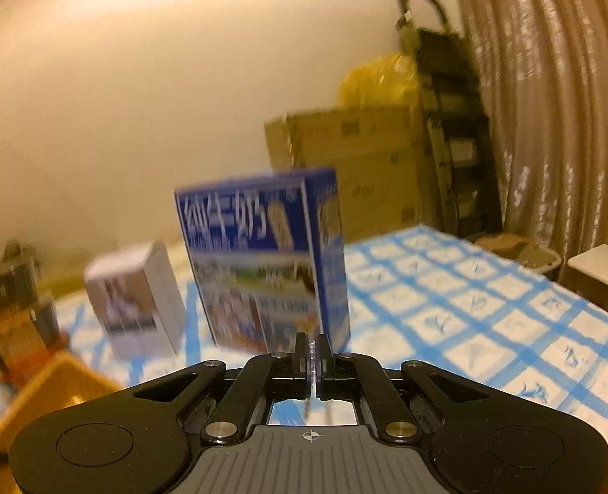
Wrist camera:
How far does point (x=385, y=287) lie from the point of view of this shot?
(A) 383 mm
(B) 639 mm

B

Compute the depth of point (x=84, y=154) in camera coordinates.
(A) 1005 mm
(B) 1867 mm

A

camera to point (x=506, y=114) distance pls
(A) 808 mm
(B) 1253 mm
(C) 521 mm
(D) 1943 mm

B

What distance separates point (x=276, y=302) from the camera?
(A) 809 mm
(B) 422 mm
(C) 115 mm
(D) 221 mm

B

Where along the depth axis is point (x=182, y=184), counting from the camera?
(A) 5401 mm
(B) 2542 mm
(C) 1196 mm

C

